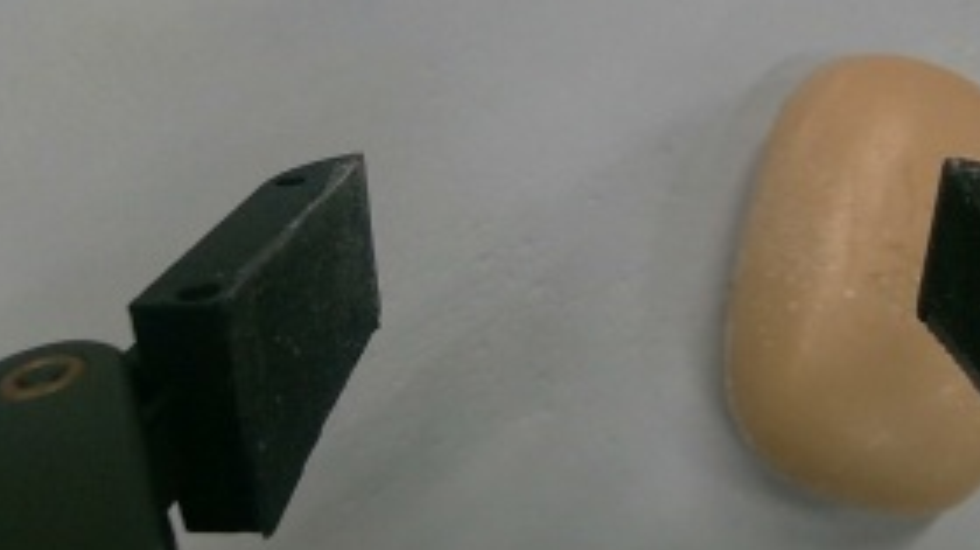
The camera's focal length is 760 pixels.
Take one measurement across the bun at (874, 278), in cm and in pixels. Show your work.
Actual span ≈ 9.0 cm
Edges: (854, 511), (895, 57)
Span in the image = √((895 − 854)² + (511 − 57)²) = 456 px
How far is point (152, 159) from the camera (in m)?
0.154
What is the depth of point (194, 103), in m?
0.160
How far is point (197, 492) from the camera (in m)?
0.074
